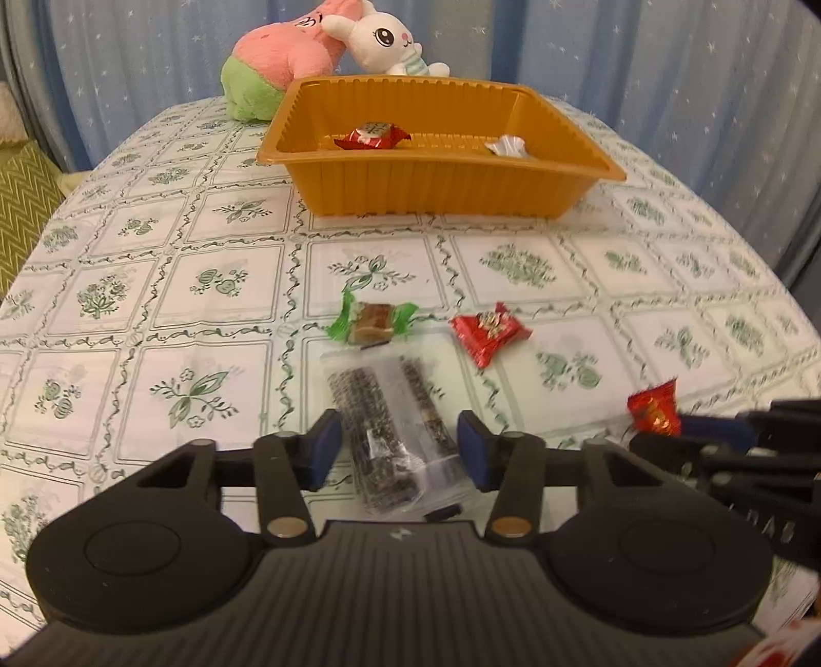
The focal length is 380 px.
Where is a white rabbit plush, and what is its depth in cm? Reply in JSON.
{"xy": [377, 40], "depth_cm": 39.0}
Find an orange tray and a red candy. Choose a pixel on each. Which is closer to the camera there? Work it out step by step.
Orange tray: pixel (446, 170), depth ≈ 24.3 cm
Red candy: pixel (486, 332), depth ≈ 19.7 cm
Comparison: 19.7 < 24.3
Closer to the camera: red candy
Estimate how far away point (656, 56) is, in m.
0.549
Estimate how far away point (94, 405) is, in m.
0.161
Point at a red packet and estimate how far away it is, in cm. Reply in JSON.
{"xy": [654, 411], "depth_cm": 15.4}
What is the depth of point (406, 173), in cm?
24.5
